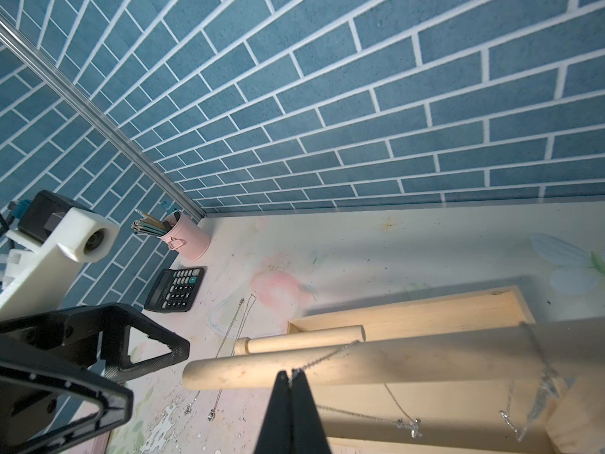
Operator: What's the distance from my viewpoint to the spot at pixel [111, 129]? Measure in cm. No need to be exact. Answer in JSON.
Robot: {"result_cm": 69}
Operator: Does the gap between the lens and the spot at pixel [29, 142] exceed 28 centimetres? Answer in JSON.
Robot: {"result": true}
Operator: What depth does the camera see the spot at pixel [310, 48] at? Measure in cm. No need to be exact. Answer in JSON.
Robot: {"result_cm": 36}
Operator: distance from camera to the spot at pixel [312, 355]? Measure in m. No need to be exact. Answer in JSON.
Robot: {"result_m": 0.14}
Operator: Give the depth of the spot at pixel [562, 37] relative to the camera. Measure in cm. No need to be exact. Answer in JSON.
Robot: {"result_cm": 27}
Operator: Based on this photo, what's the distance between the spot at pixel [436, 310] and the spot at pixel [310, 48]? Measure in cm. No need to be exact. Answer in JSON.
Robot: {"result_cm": 37}
